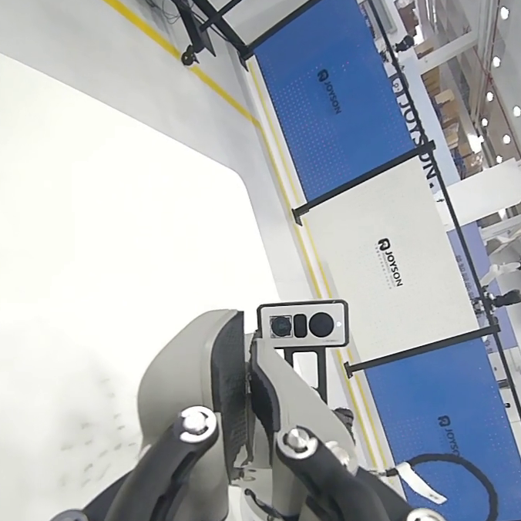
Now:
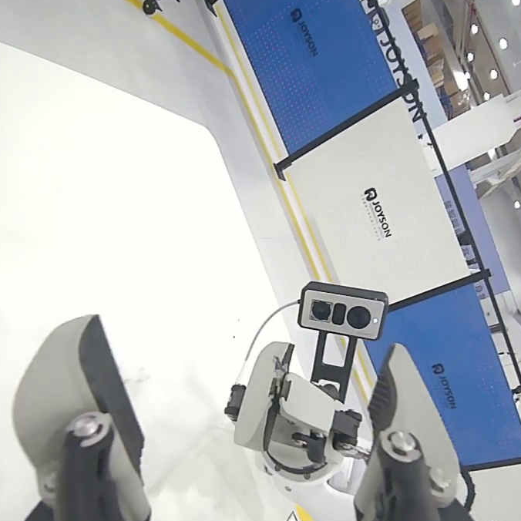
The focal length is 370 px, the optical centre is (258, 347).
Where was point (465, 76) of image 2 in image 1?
[478, 140]
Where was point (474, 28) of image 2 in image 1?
[489, 96]
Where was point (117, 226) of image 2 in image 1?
[149, 257]
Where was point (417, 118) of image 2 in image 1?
[431, 175]
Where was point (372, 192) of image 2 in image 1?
[386, 242]
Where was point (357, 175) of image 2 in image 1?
[372, 225]
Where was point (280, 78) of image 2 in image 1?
[304, 132]
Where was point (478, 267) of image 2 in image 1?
[488, 322]
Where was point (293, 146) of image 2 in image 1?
[311, 194]
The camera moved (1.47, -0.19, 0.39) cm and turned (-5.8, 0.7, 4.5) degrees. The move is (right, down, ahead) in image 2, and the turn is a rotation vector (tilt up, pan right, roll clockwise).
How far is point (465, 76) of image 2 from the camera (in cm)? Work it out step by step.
In image 1: (478, 140)
Lens distortion: too large to triangulate
Estimated depth ≈ 561.9 cm
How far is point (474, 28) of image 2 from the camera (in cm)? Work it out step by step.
In image 1: (489, 96)
Lens distortion: too large to triangulate
Estimated depth ≈ 536.3 cm
